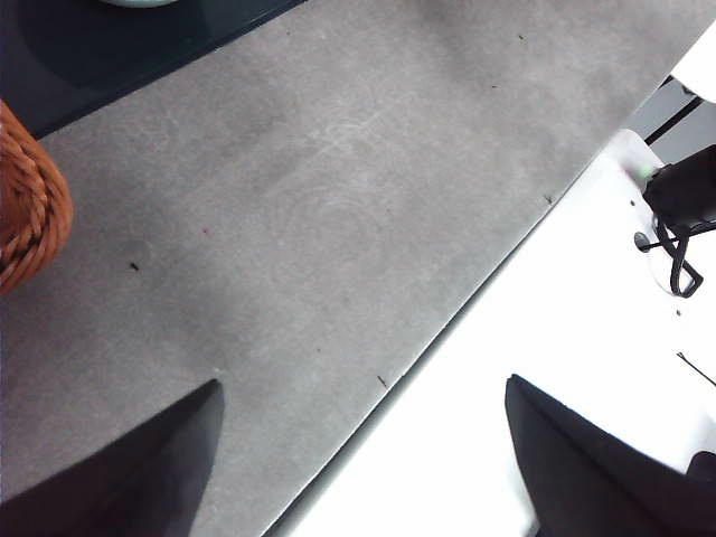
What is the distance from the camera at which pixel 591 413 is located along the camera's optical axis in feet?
1.256

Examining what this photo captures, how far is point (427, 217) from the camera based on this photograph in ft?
1.211

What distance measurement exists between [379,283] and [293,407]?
0.098m

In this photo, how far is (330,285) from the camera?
322 mm

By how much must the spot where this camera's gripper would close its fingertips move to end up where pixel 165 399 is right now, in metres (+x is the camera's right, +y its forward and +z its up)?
(-0.106, 0.142, -0.038)

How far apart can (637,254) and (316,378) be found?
1.050ft

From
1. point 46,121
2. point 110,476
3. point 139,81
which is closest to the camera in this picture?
point 110,476

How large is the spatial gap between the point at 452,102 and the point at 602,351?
9.16 inches

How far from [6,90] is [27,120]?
2.0 centimetres

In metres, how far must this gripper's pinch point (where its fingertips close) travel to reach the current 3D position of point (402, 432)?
0.206

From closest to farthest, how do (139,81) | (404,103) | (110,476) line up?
(110,476)
(139,81)
(404,103)

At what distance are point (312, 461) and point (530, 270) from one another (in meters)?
0.221

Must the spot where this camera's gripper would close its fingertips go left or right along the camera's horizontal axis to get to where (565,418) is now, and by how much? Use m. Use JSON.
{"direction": "right", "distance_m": 0.037}

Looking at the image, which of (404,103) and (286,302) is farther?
(404,103)

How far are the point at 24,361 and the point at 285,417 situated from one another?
0.132 meters

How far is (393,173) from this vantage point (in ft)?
1.205

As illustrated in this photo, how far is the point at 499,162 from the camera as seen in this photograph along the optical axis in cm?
41.6

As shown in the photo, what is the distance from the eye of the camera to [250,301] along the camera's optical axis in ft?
0.978

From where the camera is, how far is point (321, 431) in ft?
0.967

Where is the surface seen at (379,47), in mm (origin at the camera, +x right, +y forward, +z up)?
(10, 397, 173)

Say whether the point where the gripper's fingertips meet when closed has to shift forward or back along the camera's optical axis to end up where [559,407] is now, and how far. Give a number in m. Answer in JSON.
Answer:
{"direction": "back", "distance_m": 0.021}

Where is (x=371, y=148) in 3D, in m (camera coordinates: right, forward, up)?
(0.004, 0.366, 0.087)

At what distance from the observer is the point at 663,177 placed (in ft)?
1.546

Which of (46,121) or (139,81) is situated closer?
(46,121)

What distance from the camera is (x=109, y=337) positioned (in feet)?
0.861

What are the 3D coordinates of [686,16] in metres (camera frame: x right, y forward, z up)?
(0.390, 0.618, 0.309)

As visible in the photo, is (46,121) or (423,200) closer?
(46,121)
